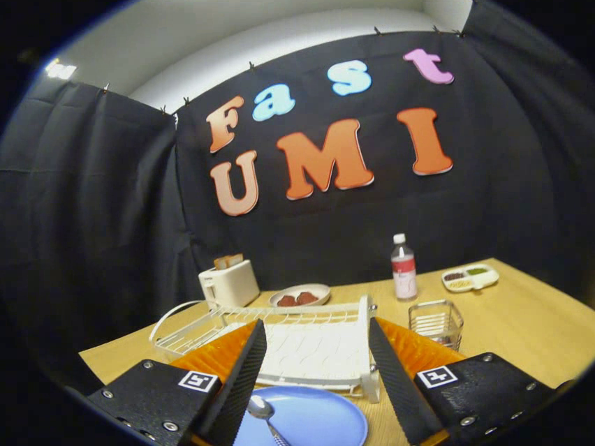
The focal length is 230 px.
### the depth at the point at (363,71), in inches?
About 29.2 inches.

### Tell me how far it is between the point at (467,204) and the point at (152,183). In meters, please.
About 1.405 meters.

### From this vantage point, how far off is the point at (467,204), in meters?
About 0.635 meters.

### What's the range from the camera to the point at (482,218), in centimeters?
About 61.2 centimeters.

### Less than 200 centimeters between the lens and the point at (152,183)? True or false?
True.

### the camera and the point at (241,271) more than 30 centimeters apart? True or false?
True.

